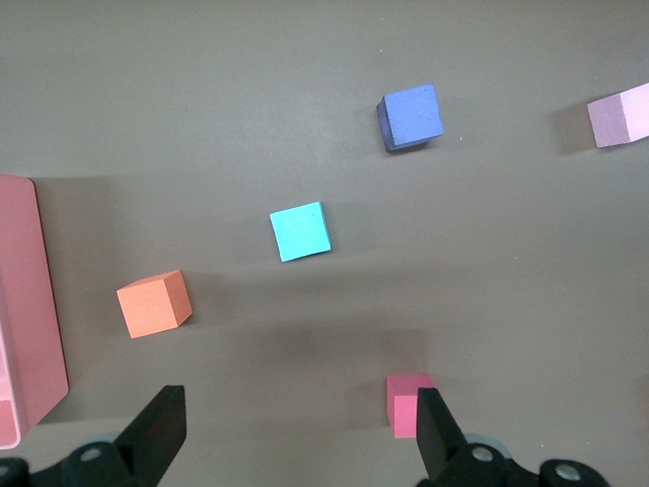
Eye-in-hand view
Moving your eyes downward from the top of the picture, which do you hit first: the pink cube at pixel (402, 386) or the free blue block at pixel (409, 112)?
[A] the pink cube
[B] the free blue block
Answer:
[B] the free blue block
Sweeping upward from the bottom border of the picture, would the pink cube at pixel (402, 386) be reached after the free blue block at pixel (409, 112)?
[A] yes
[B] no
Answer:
[B] no
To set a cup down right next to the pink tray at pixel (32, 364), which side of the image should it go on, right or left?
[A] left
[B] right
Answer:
[A] left
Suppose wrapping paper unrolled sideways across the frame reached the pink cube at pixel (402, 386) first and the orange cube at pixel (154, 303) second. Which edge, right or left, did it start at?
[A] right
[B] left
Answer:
[A] right
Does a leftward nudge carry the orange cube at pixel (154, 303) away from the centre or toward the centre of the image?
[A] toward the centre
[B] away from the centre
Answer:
[B] away from the centre
